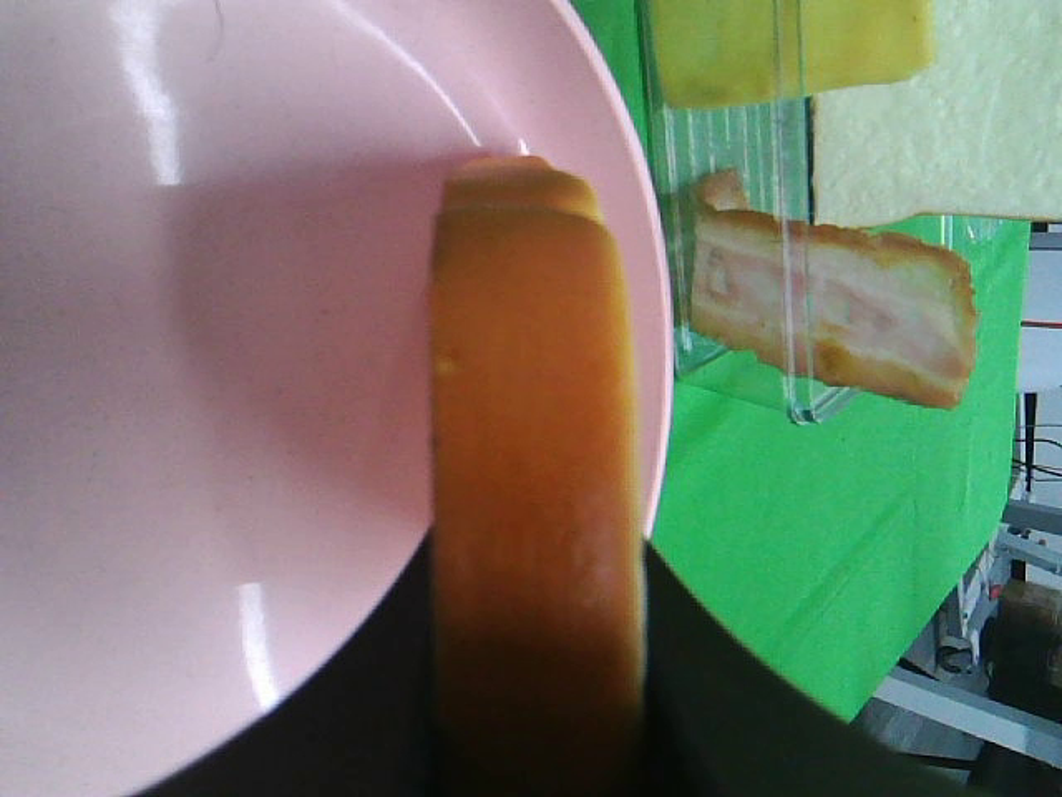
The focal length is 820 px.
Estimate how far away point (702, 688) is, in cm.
7.5
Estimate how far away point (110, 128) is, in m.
0.133
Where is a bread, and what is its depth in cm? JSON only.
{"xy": [536, 538], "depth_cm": 7.0}
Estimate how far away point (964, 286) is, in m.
0.192
